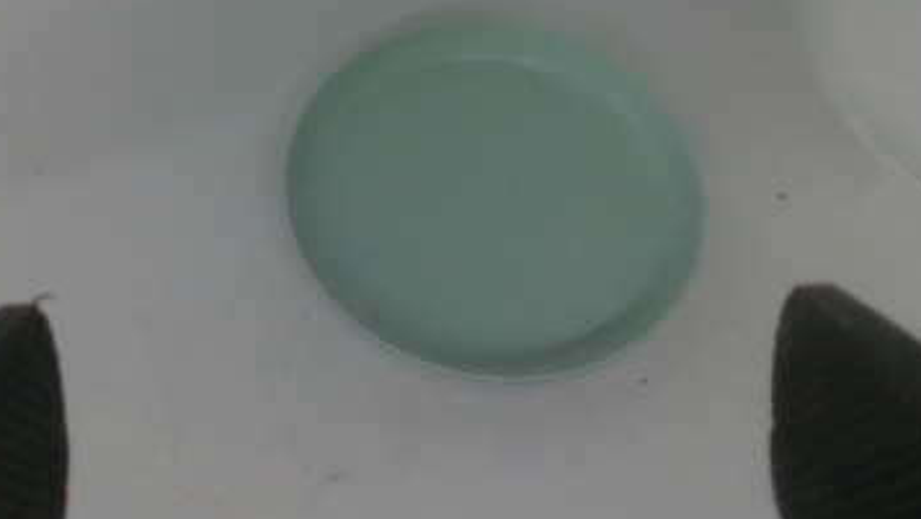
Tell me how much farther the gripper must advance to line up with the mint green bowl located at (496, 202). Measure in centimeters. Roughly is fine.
about 37 centimeters

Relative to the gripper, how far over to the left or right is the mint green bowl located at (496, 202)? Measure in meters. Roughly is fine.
0.05 meters right

